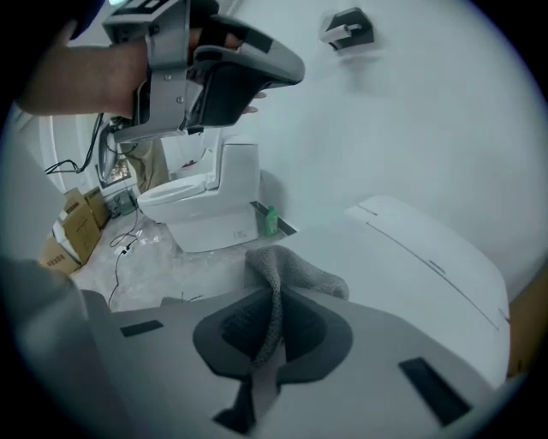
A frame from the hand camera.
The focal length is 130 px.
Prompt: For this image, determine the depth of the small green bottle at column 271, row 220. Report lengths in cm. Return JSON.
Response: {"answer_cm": 91.1}

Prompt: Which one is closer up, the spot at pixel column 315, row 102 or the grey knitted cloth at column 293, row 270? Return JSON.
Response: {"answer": "grey knitted cloth at column 293, row 270"}

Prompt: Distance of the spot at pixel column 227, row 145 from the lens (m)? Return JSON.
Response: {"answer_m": 0.541}

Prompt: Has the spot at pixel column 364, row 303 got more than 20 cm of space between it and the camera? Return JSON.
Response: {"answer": false}

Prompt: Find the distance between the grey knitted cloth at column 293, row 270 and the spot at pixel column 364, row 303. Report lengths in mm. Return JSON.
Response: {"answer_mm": 79}

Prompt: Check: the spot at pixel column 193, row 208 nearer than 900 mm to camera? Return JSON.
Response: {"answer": true}

